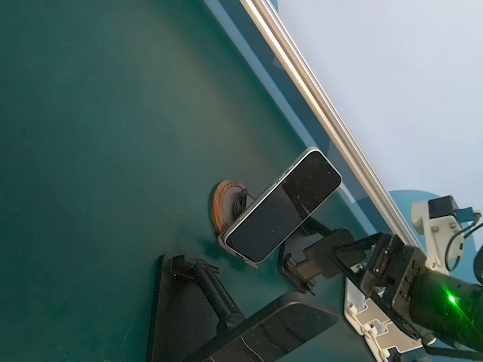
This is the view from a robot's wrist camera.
estimated depth of the phone at (284, 206):
0.383m
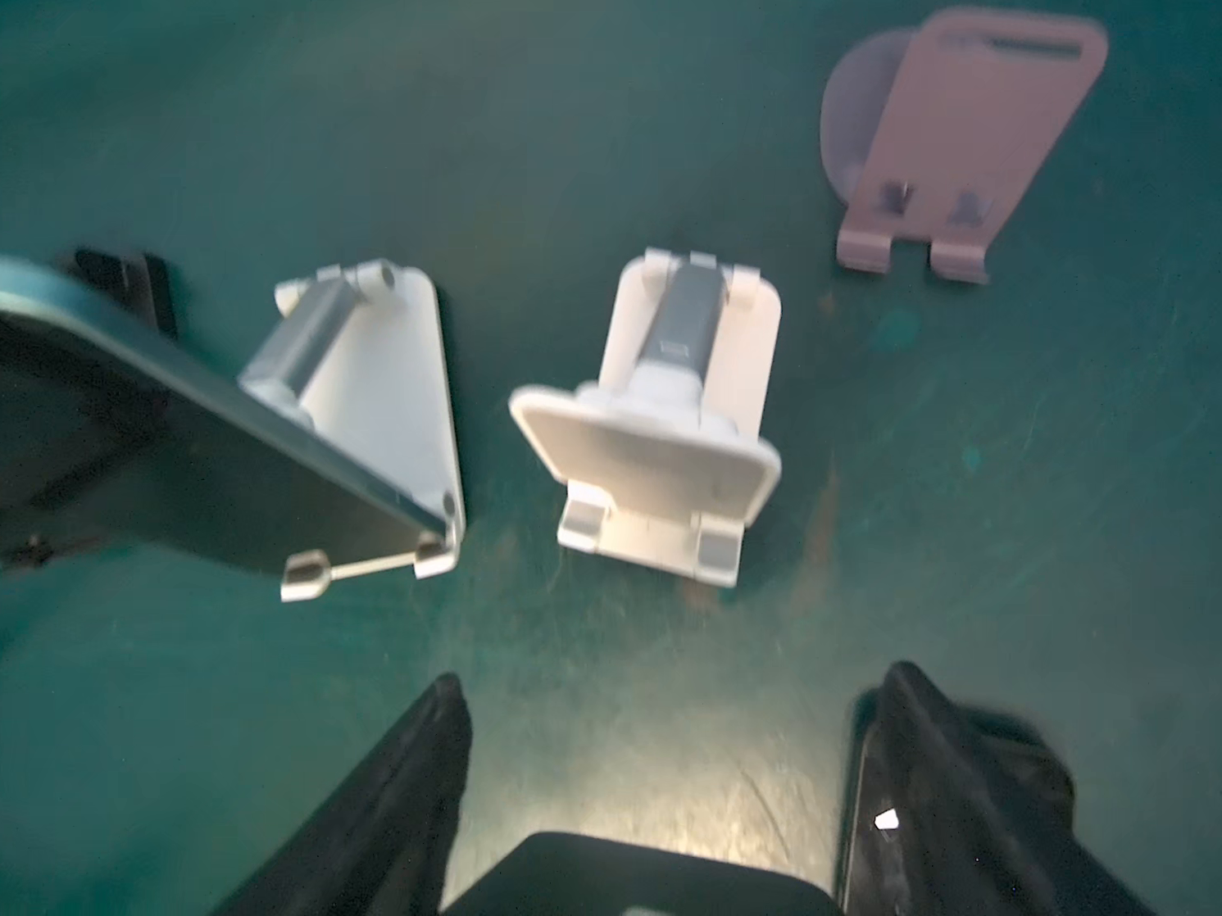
estimated depth of the empty mauve stand at (971, 147):
0.186m
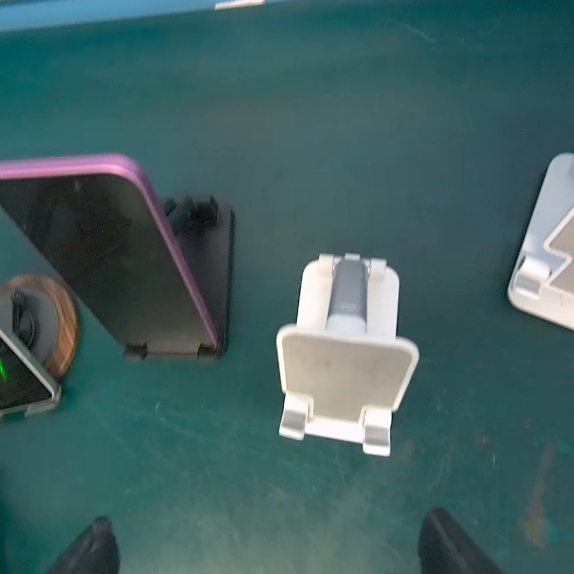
estimated depth of the wood stand at (65, 334):
0.308m
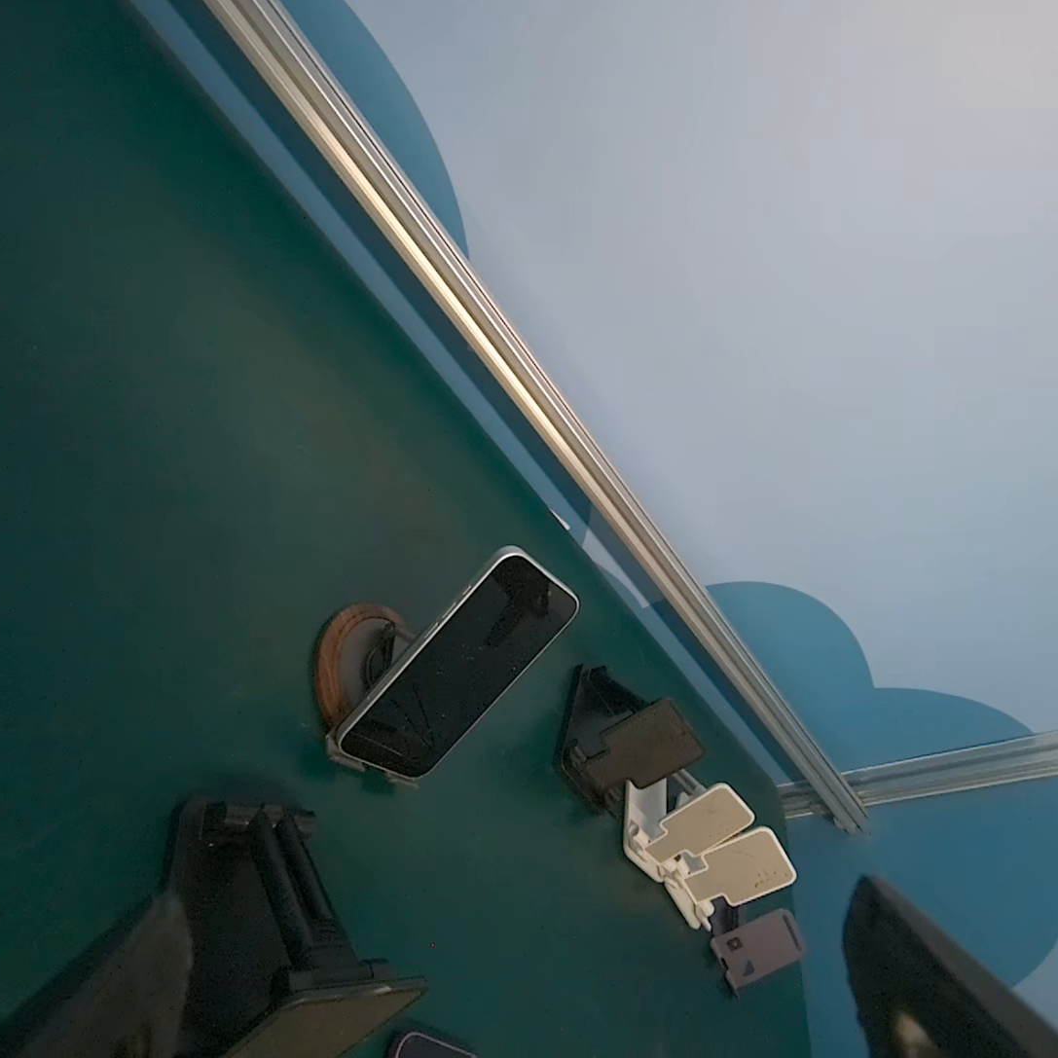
estimated depth of the phone at (456, 670):
0.357m
